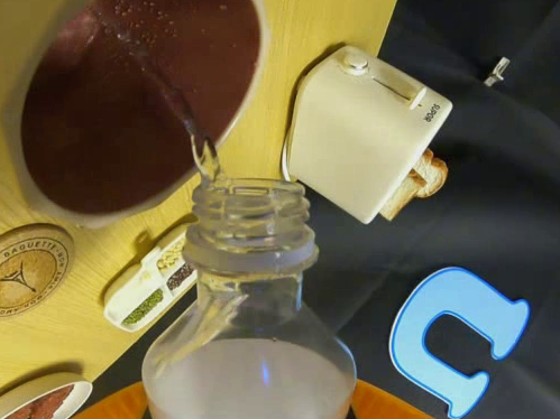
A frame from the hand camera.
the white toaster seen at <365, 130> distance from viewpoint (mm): 369
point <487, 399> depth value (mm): 568
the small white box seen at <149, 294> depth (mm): 367
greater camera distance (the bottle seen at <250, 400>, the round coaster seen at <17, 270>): round coaster
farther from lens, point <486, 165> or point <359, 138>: point <486, 165>
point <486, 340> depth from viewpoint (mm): 620
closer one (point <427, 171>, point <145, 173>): point <145, 173>
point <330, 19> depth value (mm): 360
